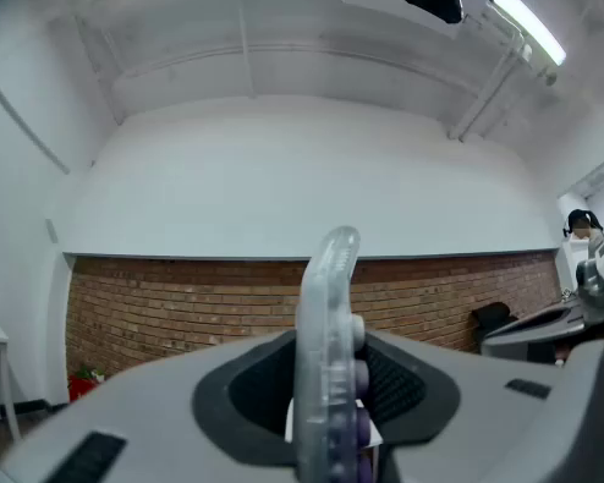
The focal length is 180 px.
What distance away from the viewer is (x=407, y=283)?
1086 millimetres

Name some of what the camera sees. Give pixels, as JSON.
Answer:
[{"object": "calculator", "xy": [329, 360]}]

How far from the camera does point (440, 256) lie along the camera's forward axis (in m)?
1.049

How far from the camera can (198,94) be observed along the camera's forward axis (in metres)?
1.492

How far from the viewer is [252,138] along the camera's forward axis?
4.332 feet

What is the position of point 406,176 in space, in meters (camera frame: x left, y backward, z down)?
(-0.808, -1.258, -0.514)

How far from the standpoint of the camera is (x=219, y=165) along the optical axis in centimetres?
121.1

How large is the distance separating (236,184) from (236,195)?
0.293ft

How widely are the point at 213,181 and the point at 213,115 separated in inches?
32.95

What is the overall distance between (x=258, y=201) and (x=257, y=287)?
52.0cm

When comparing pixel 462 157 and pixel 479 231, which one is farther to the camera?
pixel 462 157

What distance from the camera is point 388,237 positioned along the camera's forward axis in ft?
3.456

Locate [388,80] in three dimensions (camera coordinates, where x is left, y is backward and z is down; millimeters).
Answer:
(-809, -1352, -1614)

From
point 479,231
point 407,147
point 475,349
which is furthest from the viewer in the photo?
point 407,147

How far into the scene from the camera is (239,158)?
48.77 inches

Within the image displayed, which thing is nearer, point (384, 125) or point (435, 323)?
point (435, 323)

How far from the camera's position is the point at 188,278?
1067mm

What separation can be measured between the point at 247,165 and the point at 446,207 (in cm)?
153.1
